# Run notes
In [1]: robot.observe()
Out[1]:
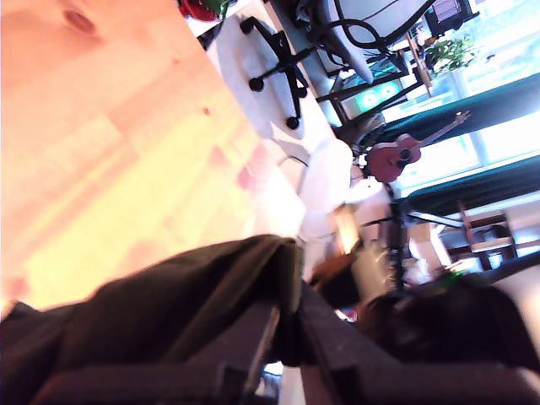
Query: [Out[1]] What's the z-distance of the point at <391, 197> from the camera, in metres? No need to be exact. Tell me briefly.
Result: Maybe 5.1 meters.
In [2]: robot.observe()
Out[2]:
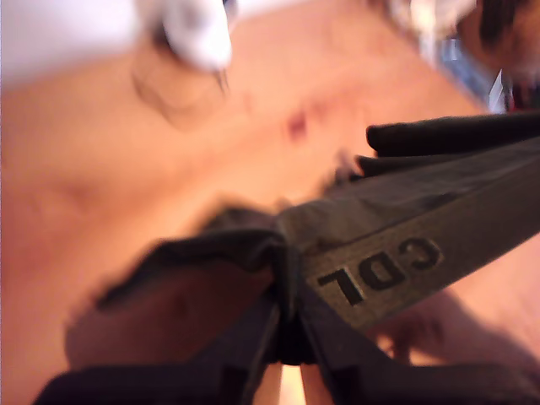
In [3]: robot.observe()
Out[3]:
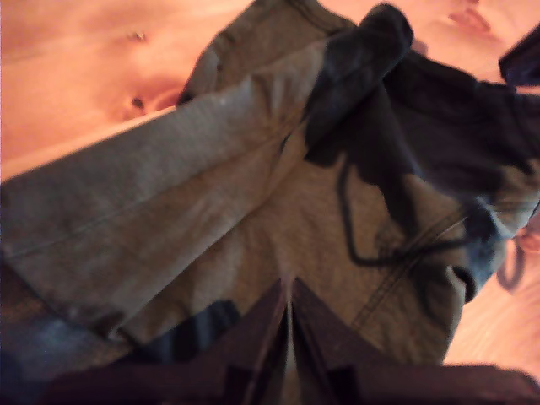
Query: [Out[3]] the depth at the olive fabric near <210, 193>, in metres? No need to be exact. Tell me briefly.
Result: 0.2 meters.
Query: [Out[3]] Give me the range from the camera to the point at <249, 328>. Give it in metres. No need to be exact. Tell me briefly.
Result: Looks like 0.1 meters.
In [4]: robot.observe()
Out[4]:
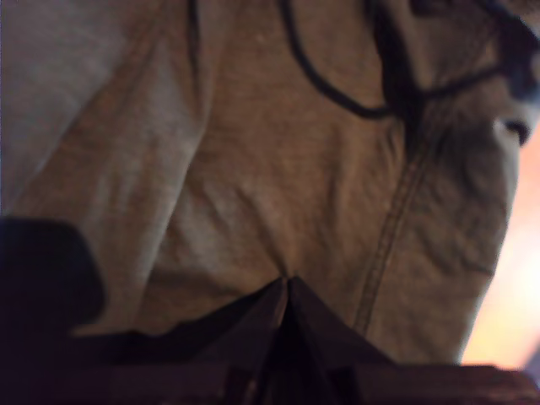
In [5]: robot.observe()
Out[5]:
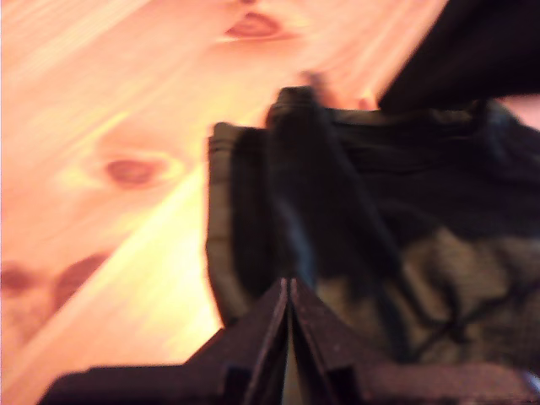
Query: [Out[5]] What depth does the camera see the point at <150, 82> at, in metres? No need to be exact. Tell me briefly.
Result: I'd say 0.2 meters.
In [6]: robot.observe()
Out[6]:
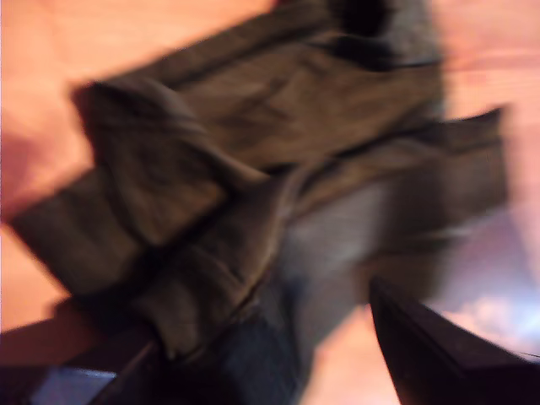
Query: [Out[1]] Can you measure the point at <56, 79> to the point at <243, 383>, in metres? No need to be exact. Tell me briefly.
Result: 0.3 meters or so.
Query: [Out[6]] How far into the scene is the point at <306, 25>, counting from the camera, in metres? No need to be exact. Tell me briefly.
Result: 0.2 meters from the camera.
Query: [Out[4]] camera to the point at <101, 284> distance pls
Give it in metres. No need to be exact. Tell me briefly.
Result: It's about 0.1 meters away.
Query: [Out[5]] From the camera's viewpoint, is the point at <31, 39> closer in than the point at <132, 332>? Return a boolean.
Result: False
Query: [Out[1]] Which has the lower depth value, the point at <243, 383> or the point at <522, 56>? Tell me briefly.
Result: Closer: the point at <243, 383>
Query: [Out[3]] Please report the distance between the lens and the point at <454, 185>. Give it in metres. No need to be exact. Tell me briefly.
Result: It's about 0.2 meters away.
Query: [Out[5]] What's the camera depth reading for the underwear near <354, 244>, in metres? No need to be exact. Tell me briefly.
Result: The underwear near <354, 244> sits about 0.2 meters away.
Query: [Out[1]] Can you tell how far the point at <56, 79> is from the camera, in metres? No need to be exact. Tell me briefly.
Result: I'd estimate 0.3 meters.
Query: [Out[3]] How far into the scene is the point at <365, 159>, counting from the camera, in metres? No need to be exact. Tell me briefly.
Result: 0.2 meters.
